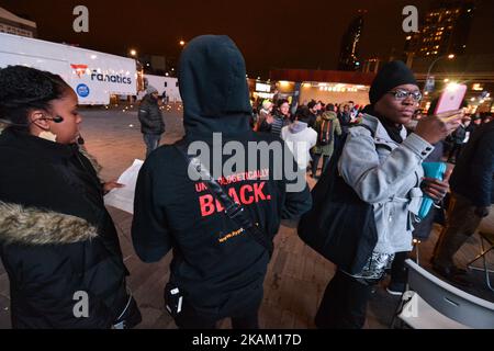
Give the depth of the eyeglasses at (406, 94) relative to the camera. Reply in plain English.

The distance between the lens and the eyeglasses at (406, 94) is 1028 millimeters.

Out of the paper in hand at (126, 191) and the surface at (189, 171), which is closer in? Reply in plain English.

In this photo, of the paper in hand at (126, 191) and the surface at (189, 171), the one closer to the camera is the surface at (189, 171).

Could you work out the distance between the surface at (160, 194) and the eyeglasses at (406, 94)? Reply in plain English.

The vector from the surface at (160, 194) to the eyeglasses at (406, 94) has a length of 913 millimeters.

